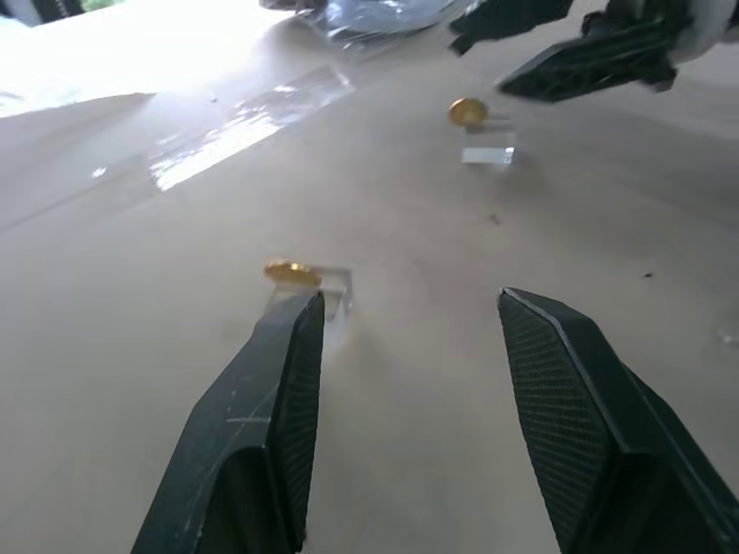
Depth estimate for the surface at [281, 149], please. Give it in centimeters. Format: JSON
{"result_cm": 30.0}
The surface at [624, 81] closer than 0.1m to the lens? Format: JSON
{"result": false}
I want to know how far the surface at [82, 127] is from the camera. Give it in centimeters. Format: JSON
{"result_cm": 33.2}
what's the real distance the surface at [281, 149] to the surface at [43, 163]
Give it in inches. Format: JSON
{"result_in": 6.3}
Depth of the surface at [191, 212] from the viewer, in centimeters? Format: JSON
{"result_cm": 25.6}
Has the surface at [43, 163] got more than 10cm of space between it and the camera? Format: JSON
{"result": true}
